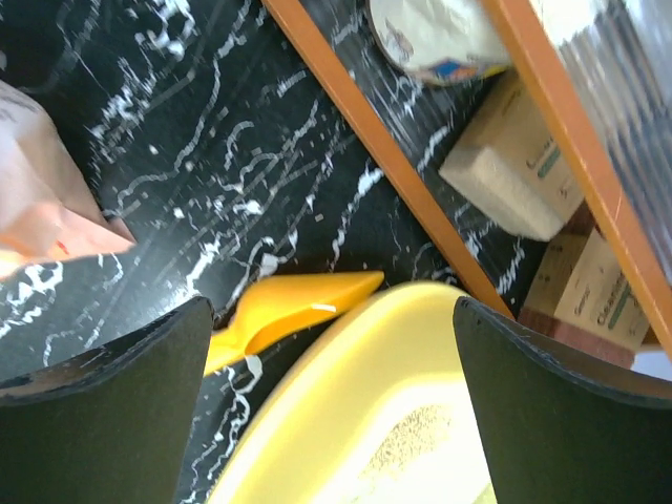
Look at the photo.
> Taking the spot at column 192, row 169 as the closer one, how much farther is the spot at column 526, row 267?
The spot at column 526, row 267 sits 10.3 centimeters further back.
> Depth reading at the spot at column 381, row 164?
Roughly 33.1 centimeters.
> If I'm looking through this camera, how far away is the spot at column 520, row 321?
Its depth is about 39.2 centimeters.
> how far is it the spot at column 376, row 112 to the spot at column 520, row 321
Around 23.6 centimeters, point to point.
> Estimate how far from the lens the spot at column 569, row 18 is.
I'd estimate 22.0 centimeters.
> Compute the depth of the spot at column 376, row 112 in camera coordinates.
The camera is 34.2 centimeters from the spot at column 376, row 112.
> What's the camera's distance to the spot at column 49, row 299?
Maybe 29.7 centimeters.
